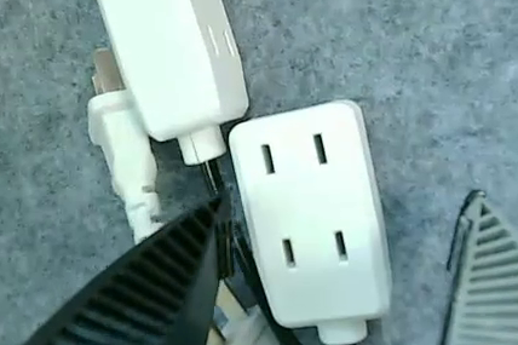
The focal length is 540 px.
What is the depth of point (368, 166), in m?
0.12
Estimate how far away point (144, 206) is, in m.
0.13
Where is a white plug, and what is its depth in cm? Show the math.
Location: (301, 161)
Edge pixels: (292, 112), (341, 344)
Size in the image = √((341 − 292)² + (344 − 112)²) = 237 px
Physical size ≈ 5.6 cm
Distance from the camera = focal length × physical size ÷ size in the image = 540 × 5.6 ÷ 237 = 12.8 cm
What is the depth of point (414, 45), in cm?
13.1
